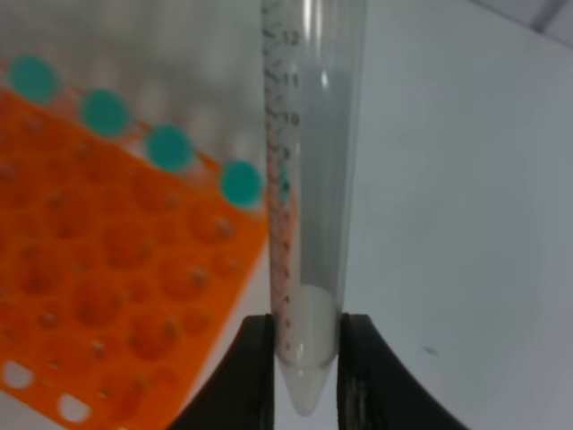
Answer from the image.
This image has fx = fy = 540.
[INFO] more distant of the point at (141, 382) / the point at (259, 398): The point at (141, 382)
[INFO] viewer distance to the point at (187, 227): 12.8in
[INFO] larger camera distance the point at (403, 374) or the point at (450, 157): The point at (450, 157)
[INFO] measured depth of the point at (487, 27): 15.1in
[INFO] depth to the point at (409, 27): 15.1in
